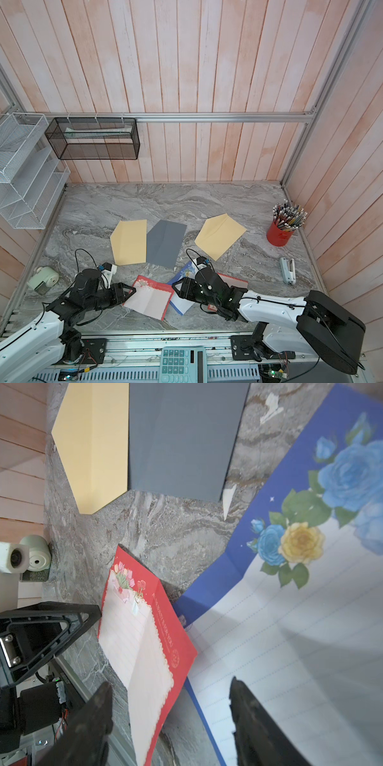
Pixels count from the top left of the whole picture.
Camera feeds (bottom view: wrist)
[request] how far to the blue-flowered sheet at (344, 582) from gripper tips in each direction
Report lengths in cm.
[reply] right by 7.4 cm; up by 4.3 cm; forward by 2.0 cm
